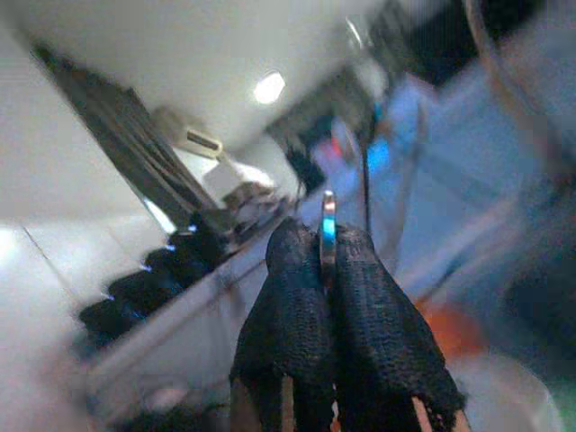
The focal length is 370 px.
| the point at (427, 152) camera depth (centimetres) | 55.8 |
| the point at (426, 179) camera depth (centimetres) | 56.3 |
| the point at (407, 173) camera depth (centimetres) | 56.5 |
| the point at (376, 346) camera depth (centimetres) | 5.9 |
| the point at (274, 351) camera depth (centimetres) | 5.8 |
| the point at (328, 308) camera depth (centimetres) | 6.9 |
